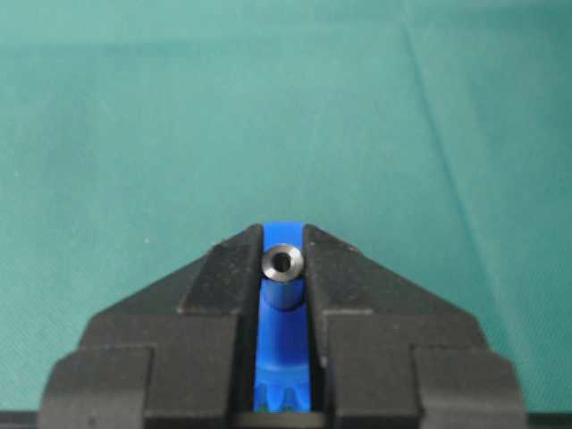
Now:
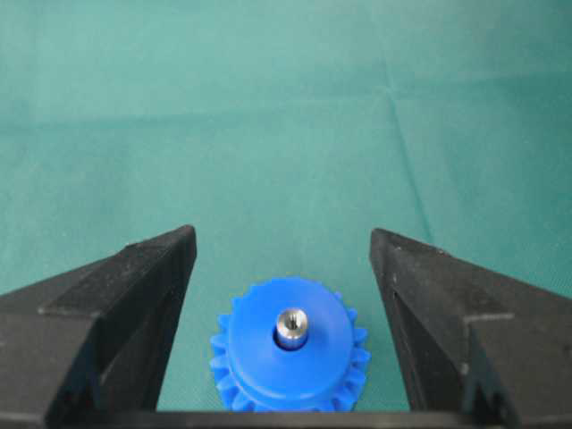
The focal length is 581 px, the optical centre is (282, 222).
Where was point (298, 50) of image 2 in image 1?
out of view
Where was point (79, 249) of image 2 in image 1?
[33, 193]
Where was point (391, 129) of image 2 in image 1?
[405, 60]
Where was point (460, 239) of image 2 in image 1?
[487, 188]
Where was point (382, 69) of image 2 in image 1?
out of view
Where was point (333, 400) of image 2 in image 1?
hidden
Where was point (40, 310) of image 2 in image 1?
on the gripper
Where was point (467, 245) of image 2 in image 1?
[496, 194]
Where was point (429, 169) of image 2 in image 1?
[450, 106]
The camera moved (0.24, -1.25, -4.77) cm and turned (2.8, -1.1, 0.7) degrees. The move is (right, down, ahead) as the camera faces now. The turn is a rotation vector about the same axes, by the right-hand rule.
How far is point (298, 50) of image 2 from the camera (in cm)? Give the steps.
Match in image 1: out of view, so can't triangulate
Estimated depth ≈ 37.1 cm
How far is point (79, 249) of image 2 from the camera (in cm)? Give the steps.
Match in image 1: (33, 193)
Lens distortion: small
Without the rotation = (33, 193) rotated by (-2.8, 1.1, -0.7) degrees = (46, 224)
Shift in x = 46 - 79 = -33 px
Pixels from centre = 46 - 282 = -236 px
Depth = (focal length * move right - pixels from centre * move ahead) / shift = (581 * 0.24 - (-236) * (-4.77)) / (-33) = (139.44 - 1125.72) / (-33) = -986.28 / (-33) = 29.9 cm
